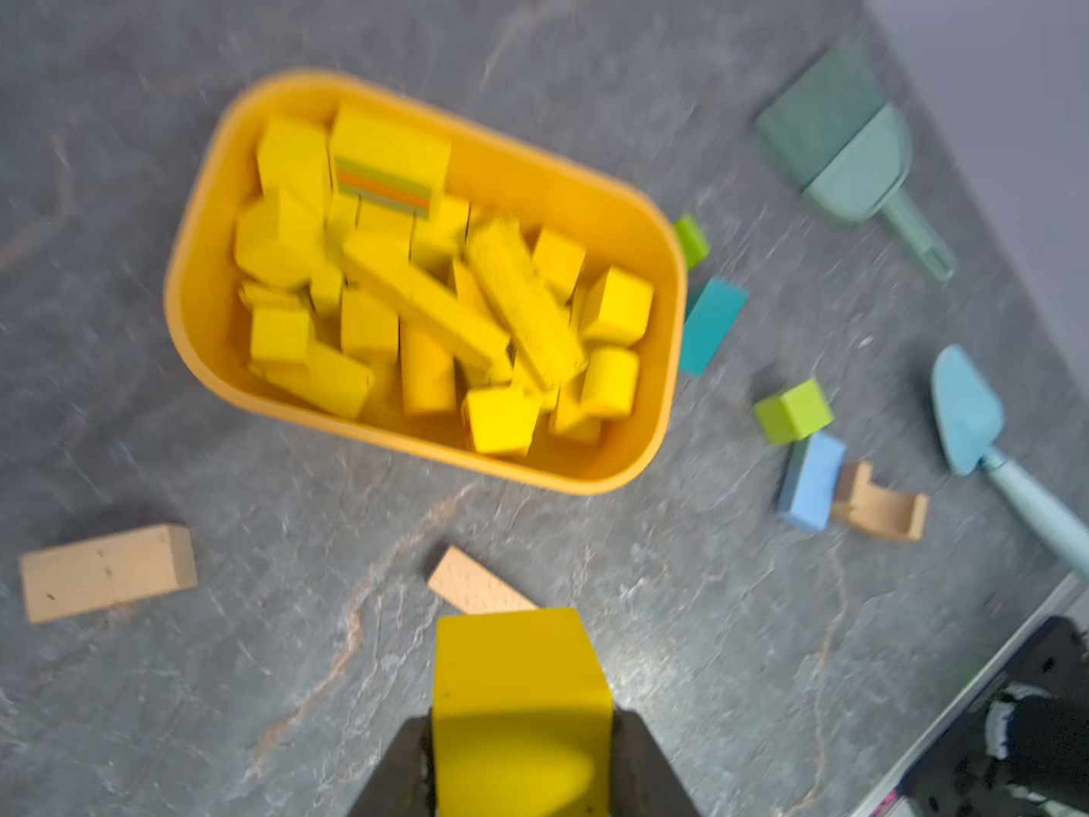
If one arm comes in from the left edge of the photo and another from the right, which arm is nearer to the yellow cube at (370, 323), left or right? left
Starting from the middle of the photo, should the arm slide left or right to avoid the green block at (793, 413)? left
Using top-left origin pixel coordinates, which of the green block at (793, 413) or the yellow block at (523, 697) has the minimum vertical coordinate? the green block
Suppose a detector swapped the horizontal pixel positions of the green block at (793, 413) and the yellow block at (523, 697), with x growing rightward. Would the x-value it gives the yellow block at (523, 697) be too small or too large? too large
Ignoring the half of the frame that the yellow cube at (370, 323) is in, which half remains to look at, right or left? right
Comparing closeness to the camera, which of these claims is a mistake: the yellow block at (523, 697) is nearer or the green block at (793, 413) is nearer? the green block is nearer
